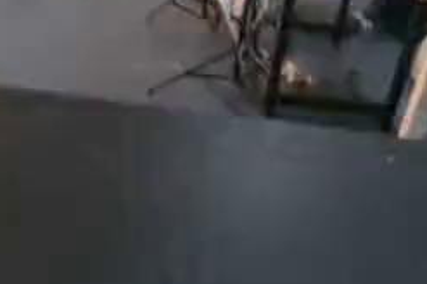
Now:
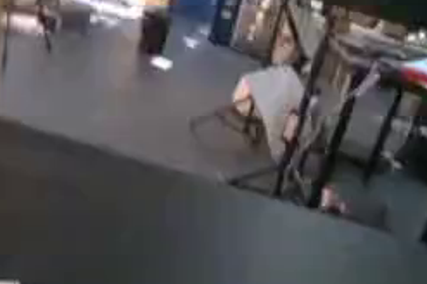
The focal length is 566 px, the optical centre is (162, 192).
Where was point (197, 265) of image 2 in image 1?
[11, 199]
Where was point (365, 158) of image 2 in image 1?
[331, 22]
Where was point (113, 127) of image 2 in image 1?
[65, 34]
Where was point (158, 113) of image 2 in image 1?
[112, 11]
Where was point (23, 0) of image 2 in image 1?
out of view
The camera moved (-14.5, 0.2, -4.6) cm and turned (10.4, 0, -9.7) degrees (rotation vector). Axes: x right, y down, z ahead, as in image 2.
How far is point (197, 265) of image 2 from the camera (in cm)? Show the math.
In image 1: (11, 199)
Lens distortion: small
Corrected for the turn = (11, 199) rotated by (-10.4, 0, 9.7) degrees = (1, 276)
Shift in x = 1 - 197 = -196 px
Pixels from centre = 1 - 162 = -161 px
Depth = (focal length * move right - pixels from centre * move ahead) / shift = (566 * (-14.5) - (-161) * (-4.6)) / (-196) = (-8207 - 740.6) / (-196) = -8947.6 / (-196) = 45.7 cm
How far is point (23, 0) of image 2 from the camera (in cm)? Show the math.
In image 1: out of view, so can't triangulate
Estimated depth ~ 522.8 cm
